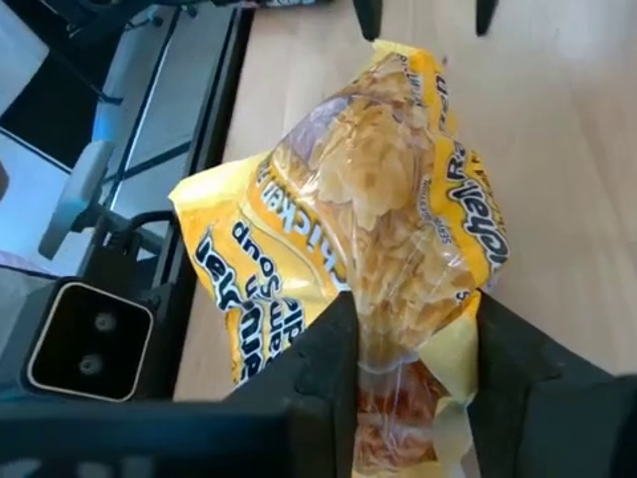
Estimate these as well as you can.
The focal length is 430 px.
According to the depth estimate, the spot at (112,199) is 217cm from the camera.
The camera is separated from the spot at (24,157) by 216cm.
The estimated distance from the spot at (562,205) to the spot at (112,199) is 231cm.
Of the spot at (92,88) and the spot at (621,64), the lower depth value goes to the spot at (621,64).
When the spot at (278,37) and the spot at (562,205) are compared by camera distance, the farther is the spot at (278,37).
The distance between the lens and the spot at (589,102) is 15cm.
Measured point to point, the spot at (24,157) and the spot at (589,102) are 253cm apart.
